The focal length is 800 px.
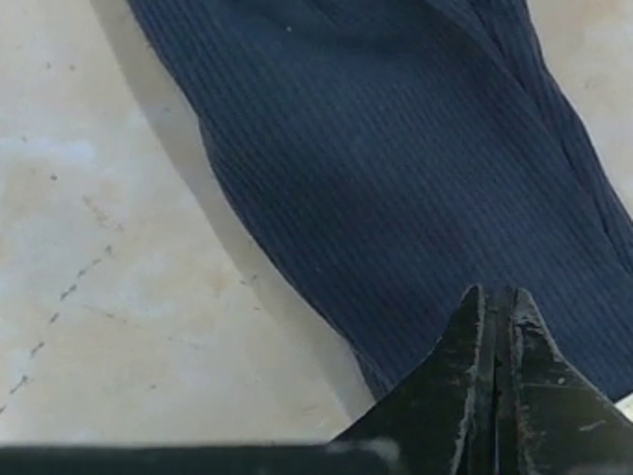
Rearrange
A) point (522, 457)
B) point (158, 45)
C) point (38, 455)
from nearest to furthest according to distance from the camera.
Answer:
point (38, 455) → point (522, 457) → point (158, 45)

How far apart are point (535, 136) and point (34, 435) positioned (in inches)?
4.69

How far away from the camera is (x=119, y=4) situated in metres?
0.18

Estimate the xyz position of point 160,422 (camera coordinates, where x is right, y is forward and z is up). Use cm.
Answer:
(-3.1, 17.8, -3.8)

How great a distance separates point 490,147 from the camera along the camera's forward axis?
173 millimetres

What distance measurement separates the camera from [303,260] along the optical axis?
17.2 cm

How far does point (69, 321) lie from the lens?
17.6 cm

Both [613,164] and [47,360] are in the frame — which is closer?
[47,360]

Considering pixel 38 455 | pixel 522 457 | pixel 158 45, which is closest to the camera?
pixel 38 455

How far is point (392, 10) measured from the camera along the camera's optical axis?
0.17 m

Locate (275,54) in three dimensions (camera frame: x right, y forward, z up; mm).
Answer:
(-8, 166, 37)

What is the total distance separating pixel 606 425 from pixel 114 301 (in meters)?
0.12

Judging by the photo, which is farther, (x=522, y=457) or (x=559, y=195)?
(x=559, y=195)

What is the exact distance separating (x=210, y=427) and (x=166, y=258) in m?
0.04

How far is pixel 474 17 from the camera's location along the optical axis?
166 mm

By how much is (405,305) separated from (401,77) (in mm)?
48

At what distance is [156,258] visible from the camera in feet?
0.59

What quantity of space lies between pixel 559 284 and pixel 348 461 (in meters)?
0.14

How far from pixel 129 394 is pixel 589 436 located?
0.391ft

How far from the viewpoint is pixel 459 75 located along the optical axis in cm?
17.1

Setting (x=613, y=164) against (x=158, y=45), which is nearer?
(x=158, y=45)

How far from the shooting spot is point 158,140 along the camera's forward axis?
0.18 meters

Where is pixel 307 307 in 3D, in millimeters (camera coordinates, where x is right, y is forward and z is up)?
(-1, 184, -15)
